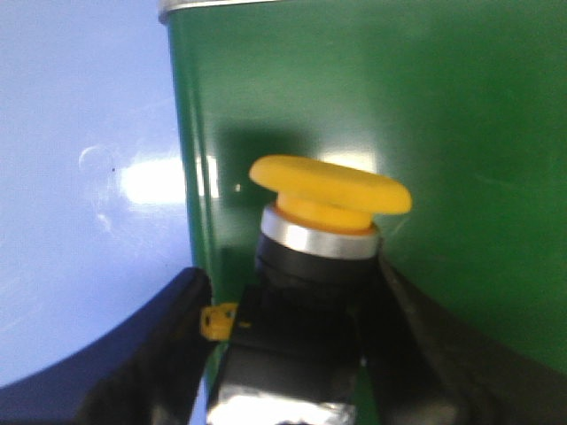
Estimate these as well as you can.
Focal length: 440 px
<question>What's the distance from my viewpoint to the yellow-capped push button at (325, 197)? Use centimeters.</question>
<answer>10</answer>
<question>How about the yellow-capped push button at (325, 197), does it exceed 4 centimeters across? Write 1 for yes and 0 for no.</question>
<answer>0</answer>
